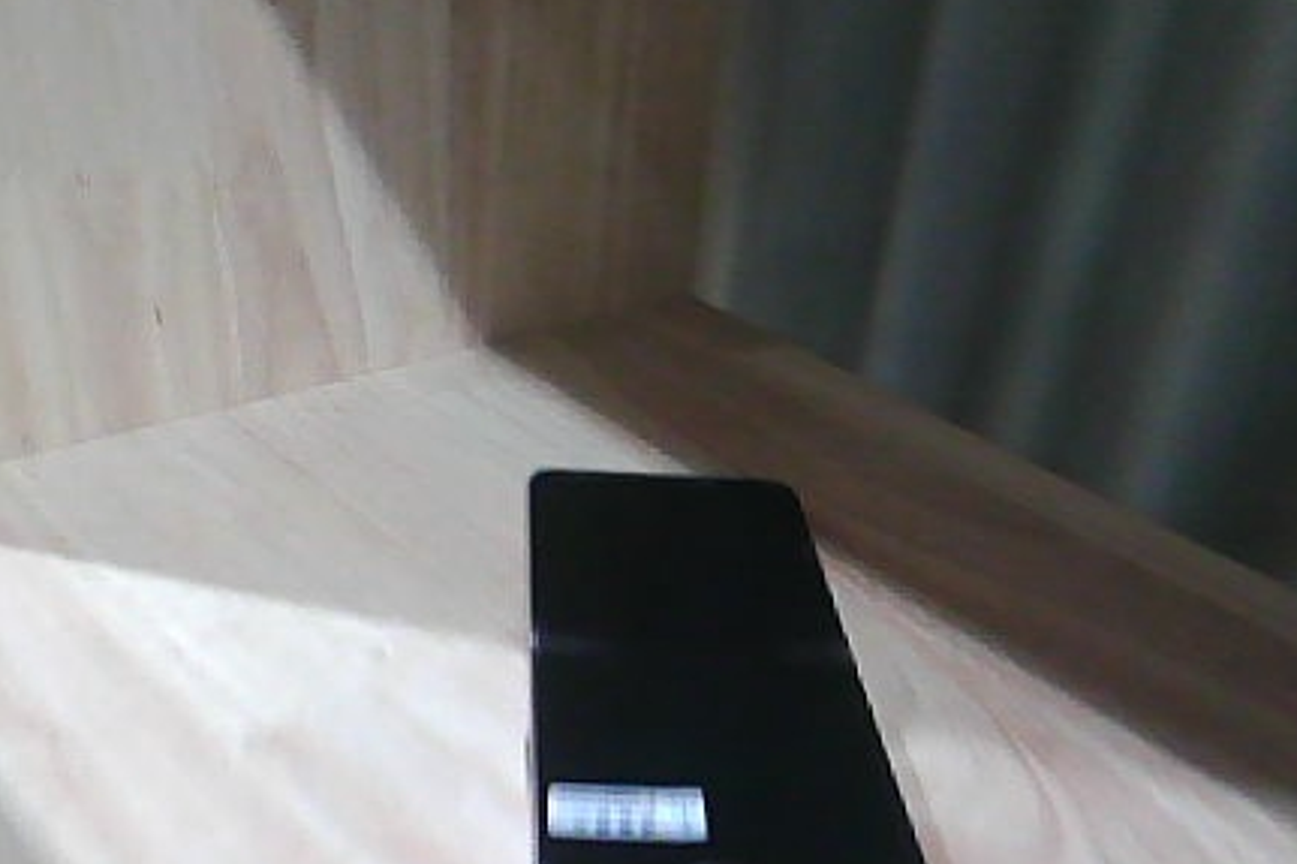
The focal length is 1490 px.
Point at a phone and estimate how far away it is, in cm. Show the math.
Position in the image: (702, 714)
Endpoints: (534, 684), (859, 684)
Size in the image = 859 - 534 = 325 px
Actual size ≈ 7.4 cm
Distance = focal length * actual size / size in the image = 1490 * 7.4 / 325 = 33.9 cm
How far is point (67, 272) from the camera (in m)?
0.388
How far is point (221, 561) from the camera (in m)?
0.374
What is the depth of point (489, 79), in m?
0.452
